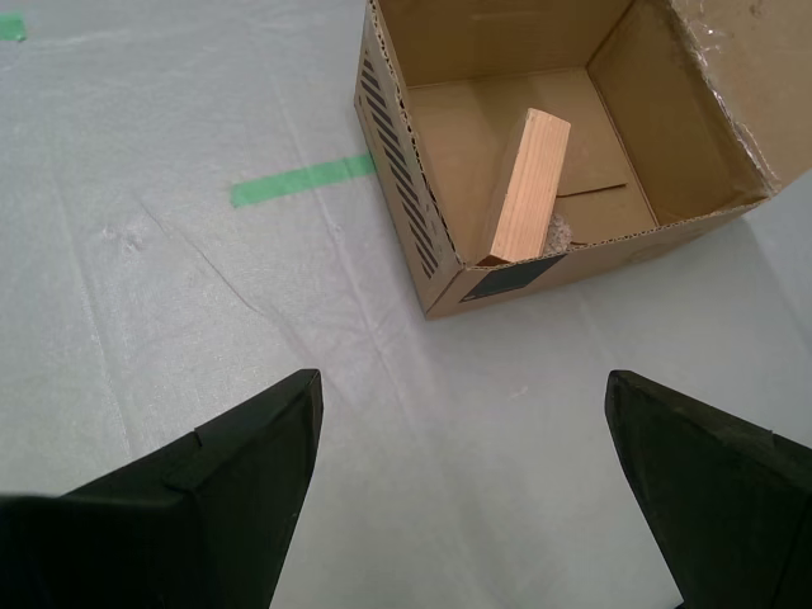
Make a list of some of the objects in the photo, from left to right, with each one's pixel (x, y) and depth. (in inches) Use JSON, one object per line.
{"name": "green tape strip", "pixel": [263, 189], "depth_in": 14.9}
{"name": "wooden block", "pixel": [517, 222], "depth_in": 13.3}
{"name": "cardboard box", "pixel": [685, 117], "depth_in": 15.0}

